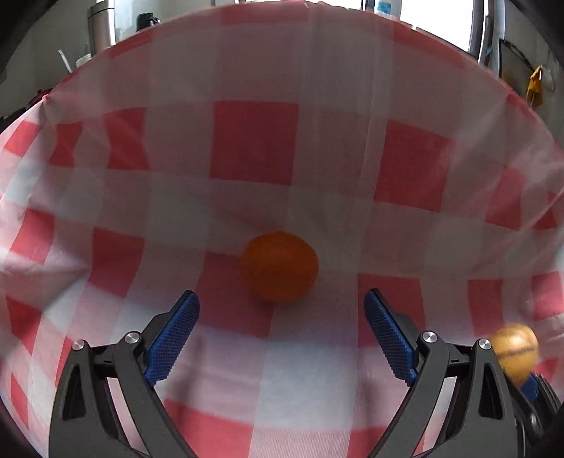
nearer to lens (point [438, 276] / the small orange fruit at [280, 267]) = the small orange fruit at [280, 267]
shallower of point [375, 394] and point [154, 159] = point [375, 394]
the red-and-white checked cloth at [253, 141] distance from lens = 13 cm
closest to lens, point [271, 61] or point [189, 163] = point [271, 61]
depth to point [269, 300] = 14 cm
